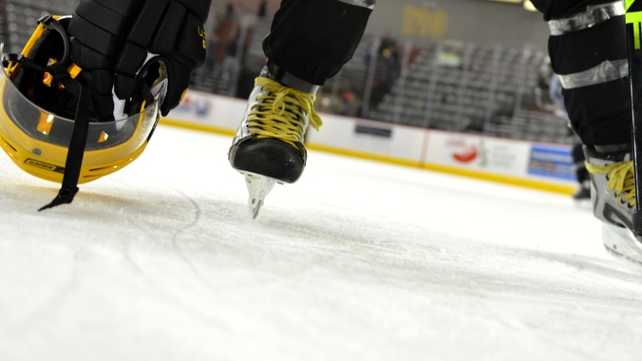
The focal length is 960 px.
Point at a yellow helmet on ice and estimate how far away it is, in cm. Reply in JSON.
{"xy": [56, 115], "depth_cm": 142.6}
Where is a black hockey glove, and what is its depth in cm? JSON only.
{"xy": [143, 16], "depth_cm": 146.5}
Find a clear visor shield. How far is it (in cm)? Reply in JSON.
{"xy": [59, 129], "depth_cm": 142.3}
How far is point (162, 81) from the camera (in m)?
1.513
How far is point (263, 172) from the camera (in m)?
1.607
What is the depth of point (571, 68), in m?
2.040
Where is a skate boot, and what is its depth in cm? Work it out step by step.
Position in the image: (273, 133)
Opposite edges: (253, 217), (289, 74)
Span in pixels = sqrt((289 - 253)^2 + (217 - 74)^2) = 147 px
Real span ≈ 25.9 cm
Distance = focal length * real span / span in pixels = 960 * 25.9 / 147 = 169.1 cm
